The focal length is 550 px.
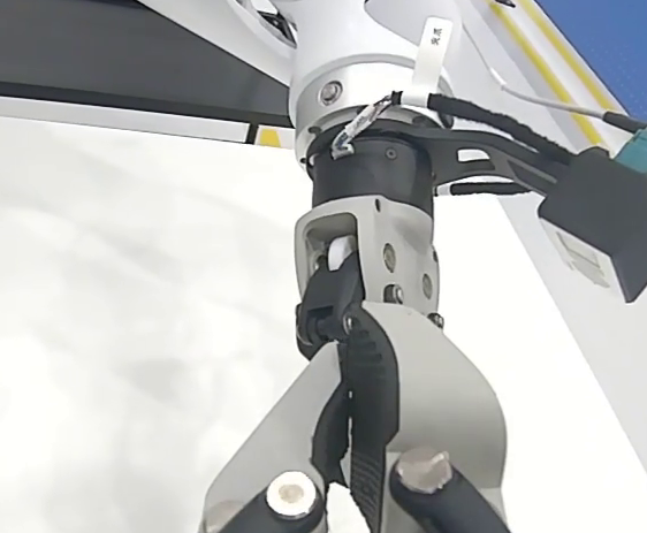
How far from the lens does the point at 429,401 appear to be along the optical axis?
95mm

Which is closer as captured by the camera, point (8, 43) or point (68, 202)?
point (68, 202)

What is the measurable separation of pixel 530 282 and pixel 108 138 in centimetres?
45.3

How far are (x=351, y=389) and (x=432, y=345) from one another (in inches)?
0.79

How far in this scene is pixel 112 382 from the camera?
1.301 feet

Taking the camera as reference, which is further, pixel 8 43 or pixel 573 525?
pixel 8 43

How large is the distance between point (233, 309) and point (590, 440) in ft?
1.14

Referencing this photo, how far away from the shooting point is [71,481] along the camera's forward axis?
0.35 meters

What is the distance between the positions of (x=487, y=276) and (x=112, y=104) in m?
0.63

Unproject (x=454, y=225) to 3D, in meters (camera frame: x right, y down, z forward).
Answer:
(0.145, -0.043, 0.625)

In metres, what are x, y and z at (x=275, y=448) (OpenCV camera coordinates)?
(-0.009, 0.032, 0.095)

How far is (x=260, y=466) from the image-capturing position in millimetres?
91

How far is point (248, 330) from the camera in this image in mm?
459

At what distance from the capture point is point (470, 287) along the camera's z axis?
0.57m

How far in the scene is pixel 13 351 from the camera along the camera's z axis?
1.272ft

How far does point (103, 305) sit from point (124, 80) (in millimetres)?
579

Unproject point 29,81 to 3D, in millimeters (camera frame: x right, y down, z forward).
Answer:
(-420, -260, 832)

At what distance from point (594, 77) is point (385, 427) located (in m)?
2.40

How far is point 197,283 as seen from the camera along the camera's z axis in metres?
0.47

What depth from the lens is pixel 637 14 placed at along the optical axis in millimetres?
1959
